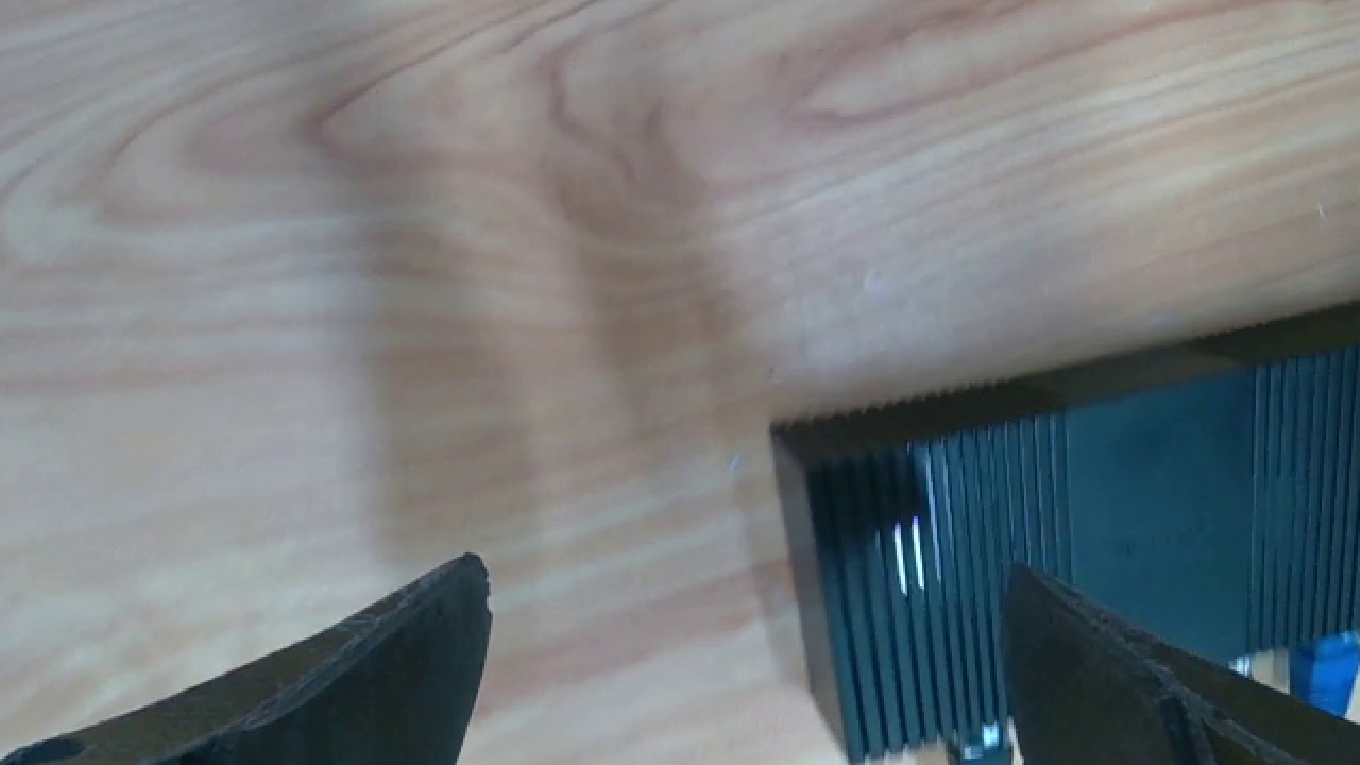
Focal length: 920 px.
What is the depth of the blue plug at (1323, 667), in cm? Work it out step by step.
Physical span ≈ 1.7 cm
Edges: (1288, 658), (1357, 677)
Span in pixels = sqrt((1357 - 1288)^2 + (677 - 658)^2) = 72 px
Depth = focal length * physical span / span in pixels = 920 * 1.7 / 72 = 21.7 cm
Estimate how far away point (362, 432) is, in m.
0.171
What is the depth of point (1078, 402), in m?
0.170
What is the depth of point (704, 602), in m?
0.195
